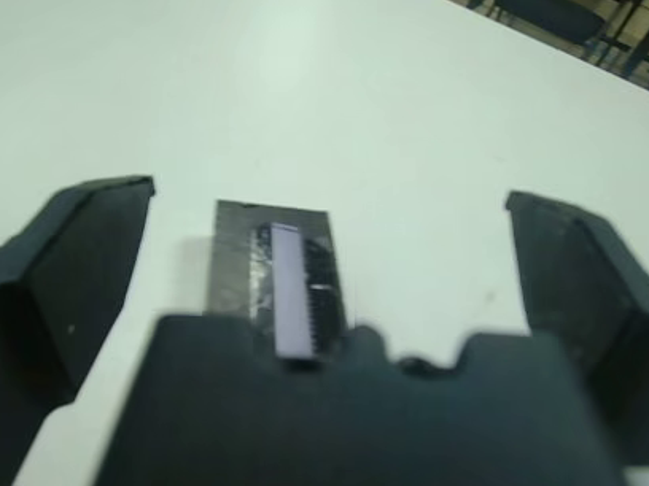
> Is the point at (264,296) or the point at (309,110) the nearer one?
the point at (264,296)
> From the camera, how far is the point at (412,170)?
about 31.4 cm
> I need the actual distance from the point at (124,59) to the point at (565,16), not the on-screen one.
about 199.0 cm
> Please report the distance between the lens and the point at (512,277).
about 26.3 cm
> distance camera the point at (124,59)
about 32.4 cm
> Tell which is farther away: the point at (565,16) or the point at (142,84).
the point at (565,16)
